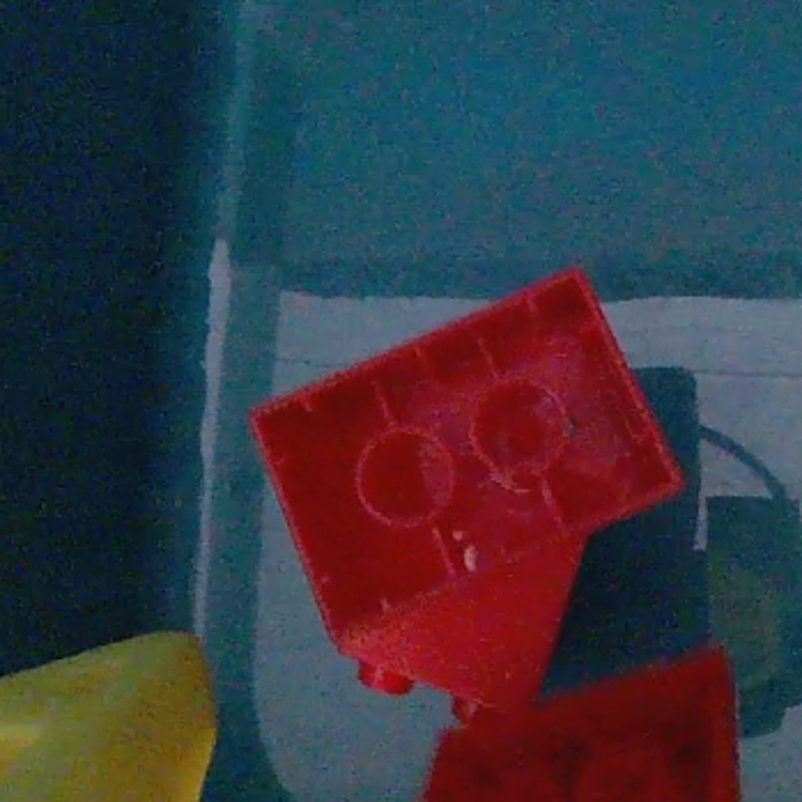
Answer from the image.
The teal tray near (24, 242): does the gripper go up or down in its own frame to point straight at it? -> Up
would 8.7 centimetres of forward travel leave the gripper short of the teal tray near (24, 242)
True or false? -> False
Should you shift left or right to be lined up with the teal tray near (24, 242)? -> Left
